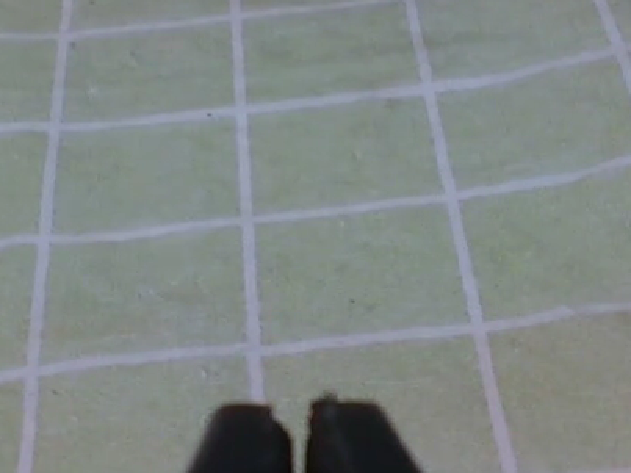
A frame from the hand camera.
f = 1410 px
point <99, 191> depth (from camera): 34 centimeters
point <595, 13> minus point <623, 246> depth: 6 centimeters
distance between point <99, 191> and point <323, 262>: 6 centimeters
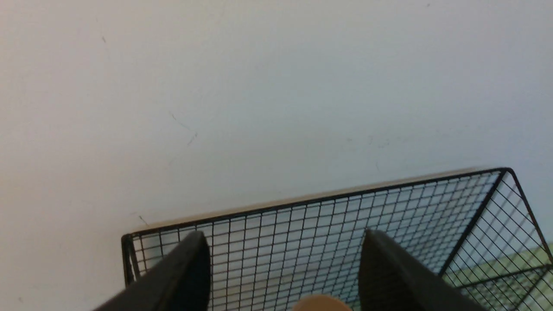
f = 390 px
point <126, 169> depth (from camera): 26 centimeters
point <276, 298> minus point <114, 278> depth: 10 centimeters
distance between point <26, 76> and point <251, 71>: 12 centimeters
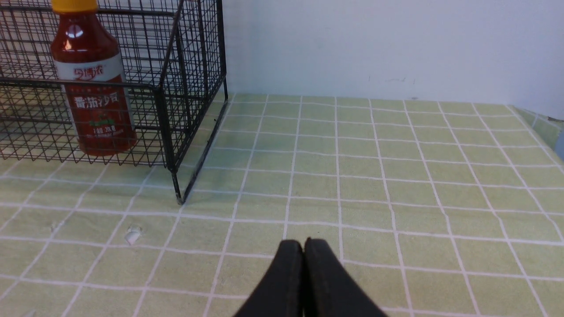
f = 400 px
point <354, 256> depth (from camera): 34 centimeters
point <275, 33> minus point <76, 97> depth: 19 centimeters
distance between point <275, 33> and point <354, 256>: 34 centimeters
